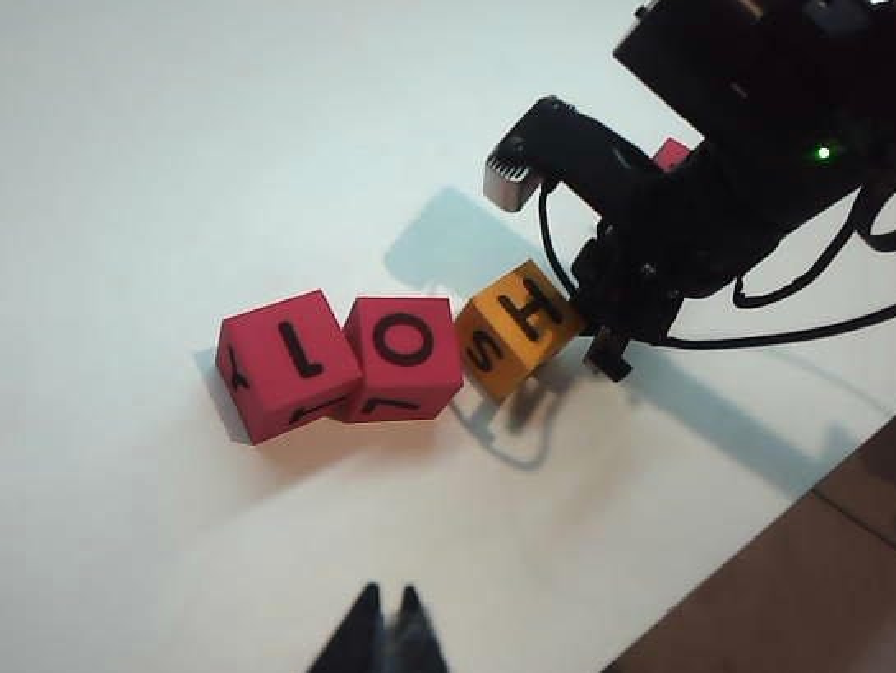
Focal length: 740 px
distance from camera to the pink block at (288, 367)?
~13.3 inches
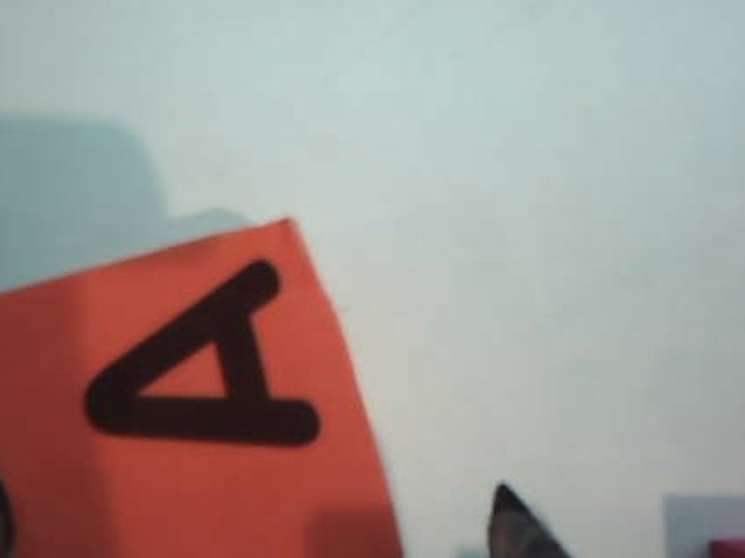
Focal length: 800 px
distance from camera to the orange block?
~4.1 inches
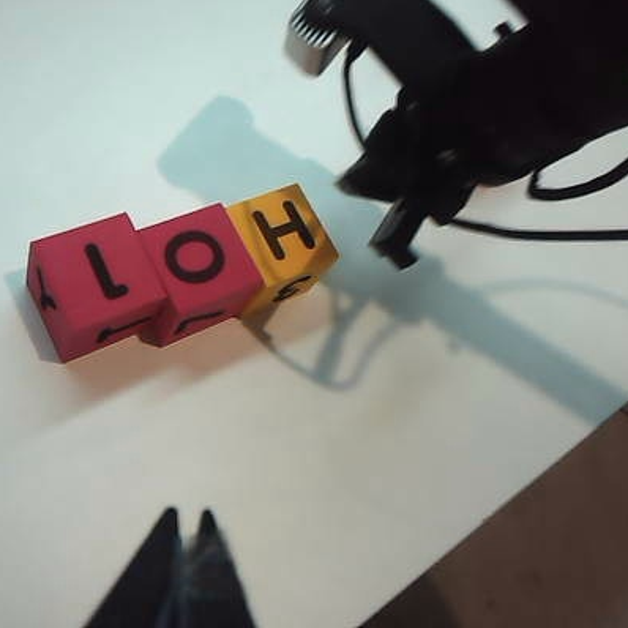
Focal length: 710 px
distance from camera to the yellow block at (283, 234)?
~14.5 inches
